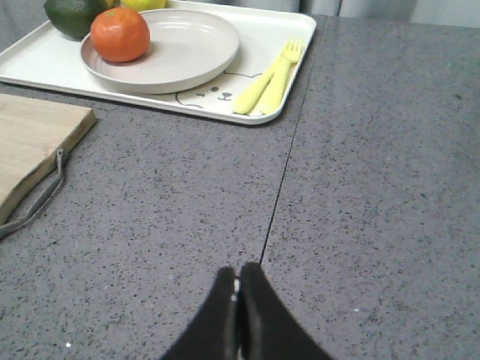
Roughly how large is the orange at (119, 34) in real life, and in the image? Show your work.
True size ≈ 6.9 cm
Opposite edges: (95, 47), (145, 22)
Apparent size = √((145 - 95)² + (47 - 22)²) = 56 px
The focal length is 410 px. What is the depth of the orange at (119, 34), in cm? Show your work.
Distance from the camera = focal length × true size / apparent size = 410 × 6.9 / 56 = 50.5 cm
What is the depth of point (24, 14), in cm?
65.6
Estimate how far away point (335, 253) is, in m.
0.329
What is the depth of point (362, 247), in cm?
33.3
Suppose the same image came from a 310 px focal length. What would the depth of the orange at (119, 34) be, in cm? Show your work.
Distance from the camera = focal length × true size / apparent size = 310 × 6.9 / 56 = 38.2 cm
